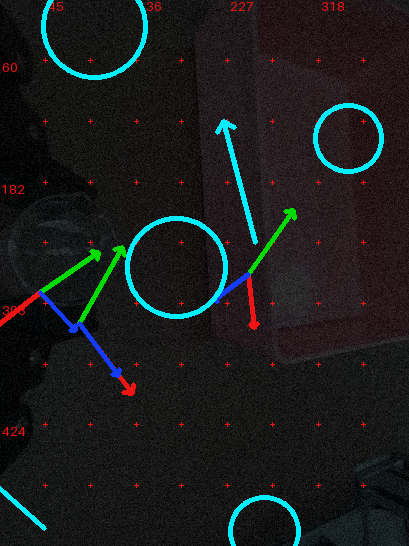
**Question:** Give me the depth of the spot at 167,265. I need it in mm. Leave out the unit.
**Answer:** 328

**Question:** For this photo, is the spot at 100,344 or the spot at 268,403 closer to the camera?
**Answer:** spot at 100,344

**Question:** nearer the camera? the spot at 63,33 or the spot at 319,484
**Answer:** spot at 63,33

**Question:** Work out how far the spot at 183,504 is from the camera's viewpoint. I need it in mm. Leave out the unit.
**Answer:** 321

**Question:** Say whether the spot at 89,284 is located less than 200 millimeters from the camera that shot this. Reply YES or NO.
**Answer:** YES.

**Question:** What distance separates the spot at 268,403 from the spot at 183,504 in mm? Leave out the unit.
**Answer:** 126

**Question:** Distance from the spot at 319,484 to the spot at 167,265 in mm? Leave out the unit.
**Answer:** 308

